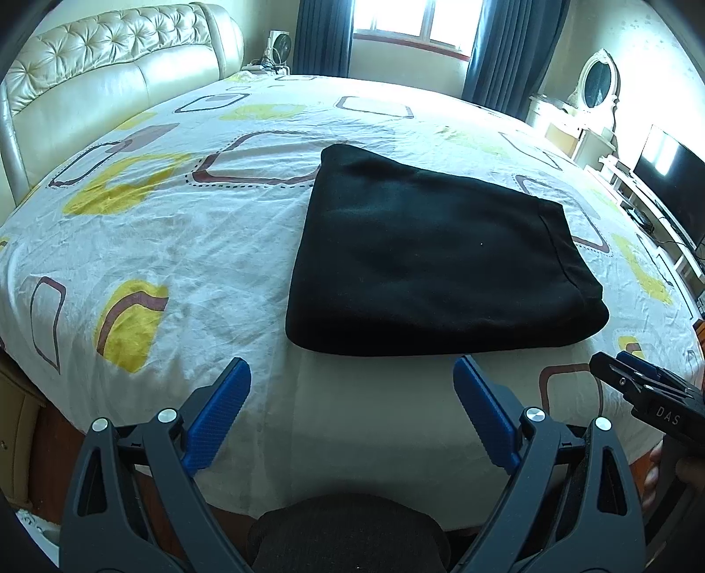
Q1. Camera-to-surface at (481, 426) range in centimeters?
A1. 8.0

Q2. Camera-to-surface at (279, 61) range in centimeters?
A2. 168.7

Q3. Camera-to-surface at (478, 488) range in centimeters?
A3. 11.7

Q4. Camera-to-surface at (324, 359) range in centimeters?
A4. 16.6

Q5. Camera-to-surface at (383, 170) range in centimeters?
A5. 25.5

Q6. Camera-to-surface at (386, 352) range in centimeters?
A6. 16.0

